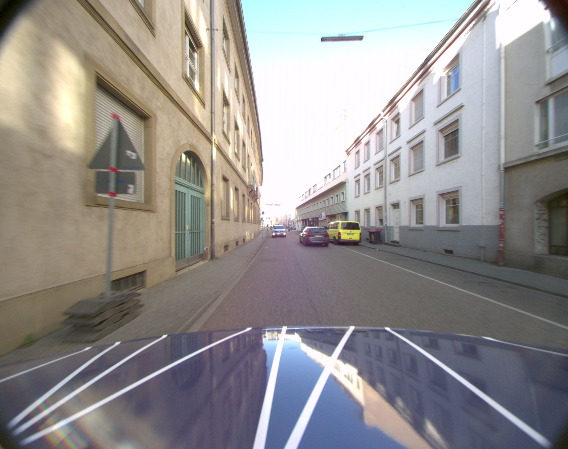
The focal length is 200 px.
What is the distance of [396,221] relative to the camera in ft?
45.1

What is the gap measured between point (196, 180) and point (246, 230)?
932 cm

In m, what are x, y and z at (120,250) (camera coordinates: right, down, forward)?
(-3.06, 0.43, 3.71)

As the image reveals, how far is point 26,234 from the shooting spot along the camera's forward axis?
2.46 metres

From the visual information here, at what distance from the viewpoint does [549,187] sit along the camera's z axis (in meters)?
5.68

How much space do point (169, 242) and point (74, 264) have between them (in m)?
2.43

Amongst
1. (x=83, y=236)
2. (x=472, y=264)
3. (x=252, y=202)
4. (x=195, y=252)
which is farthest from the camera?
(x=252, y=202)

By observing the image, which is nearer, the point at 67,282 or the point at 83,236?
the point at 67,282

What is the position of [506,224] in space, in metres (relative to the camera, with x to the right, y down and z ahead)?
(7.55, -0.07, 6.81)

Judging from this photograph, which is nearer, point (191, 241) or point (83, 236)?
point (83, 236)

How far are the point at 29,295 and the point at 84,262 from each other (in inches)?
28.9

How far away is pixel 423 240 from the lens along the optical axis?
423 inches

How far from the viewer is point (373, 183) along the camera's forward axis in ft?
54.7

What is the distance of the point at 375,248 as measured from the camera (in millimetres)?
13777

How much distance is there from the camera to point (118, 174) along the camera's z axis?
2828 millimetres

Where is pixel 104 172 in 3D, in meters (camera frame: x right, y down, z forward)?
(-2.49, -0.75, 2.76)

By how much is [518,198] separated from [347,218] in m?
16.8

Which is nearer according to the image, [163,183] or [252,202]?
[163,183]

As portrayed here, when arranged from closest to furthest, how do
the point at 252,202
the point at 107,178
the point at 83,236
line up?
the point at 107,178, the point at 83,236, the point at 252,202

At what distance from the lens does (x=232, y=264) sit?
837 cm

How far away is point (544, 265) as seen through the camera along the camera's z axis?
227 inches

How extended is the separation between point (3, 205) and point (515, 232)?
11.6 m

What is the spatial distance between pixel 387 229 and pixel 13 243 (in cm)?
1607
